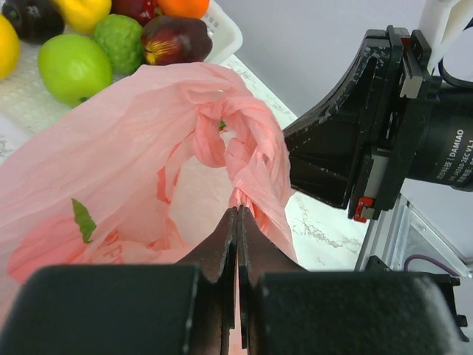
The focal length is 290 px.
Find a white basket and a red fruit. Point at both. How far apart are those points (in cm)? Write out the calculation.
White basket: at (26, 103), depth ≈ 35.0 cm
Red fruit: at (171, 41), depth ≈ 33.7 cm
Gap in the image plane ≈ 19.4 cm
Depth gap = 35.0 - 33.7 = 1.3 cm
Straight-line distance = sqrt(gap in the image plane^2 + depth gap^2) = sqrt(19.4^2 + 1.3^2) = 19.4 cm
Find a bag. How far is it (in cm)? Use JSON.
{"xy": [135, 177], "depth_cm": 21.4}
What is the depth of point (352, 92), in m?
0.15
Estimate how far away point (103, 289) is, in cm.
3.2
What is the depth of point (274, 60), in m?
0.62
